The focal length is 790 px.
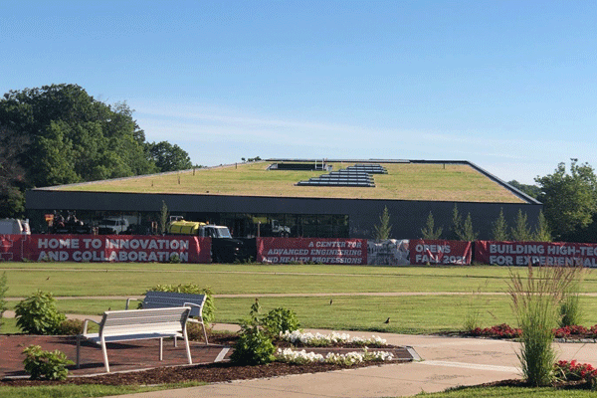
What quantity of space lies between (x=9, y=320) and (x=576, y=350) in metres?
12.7

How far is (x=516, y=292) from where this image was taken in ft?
35.2

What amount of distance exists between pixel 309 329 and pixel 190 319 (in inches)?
158

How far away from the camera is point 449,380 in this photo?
1120cm

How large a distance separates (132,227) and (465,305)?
54231 millimetres

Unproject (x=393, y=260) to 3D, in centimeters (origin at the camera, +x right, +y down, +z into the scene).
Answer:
(671, 432, 5556)

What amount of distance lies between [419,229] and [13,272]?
141 ft

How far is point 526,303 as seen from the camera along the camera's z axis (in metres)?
10.5

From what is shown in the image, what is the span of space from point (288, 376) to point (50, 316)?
653cm

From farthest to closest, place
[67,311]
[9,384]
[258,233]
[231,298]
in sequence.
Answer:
[258,233] → [231,298] → [67,311] → [9,384]

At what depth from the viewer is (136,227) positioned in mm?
74250

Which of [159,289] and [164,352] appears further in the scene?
[159,289]

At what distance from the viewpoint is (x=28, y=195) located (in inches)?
2901

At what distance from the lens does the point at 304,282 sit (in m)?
35.6

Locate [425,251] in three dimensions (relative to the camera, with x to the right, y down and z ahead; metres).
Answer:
(9.10, 3.75, 56.47)

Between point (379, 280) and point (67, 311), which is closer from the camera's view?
point (67, 311)

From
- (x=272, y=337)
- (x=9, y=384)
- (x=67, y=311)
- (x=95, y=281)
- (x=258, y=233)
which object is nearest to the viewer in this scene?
(x=9, y=384)

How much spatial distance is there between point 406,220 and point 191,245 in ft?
89.4

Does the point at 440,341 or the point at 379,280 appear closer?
the point at 440,341

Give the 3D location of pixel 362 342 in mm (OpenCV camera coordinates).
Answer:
(1181, 2645, 14484)

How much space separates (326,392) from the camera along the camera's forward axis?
10180 mm

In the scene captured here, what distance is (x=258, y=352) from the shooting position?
12.1 m

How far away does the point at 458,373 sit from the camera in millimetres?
11836
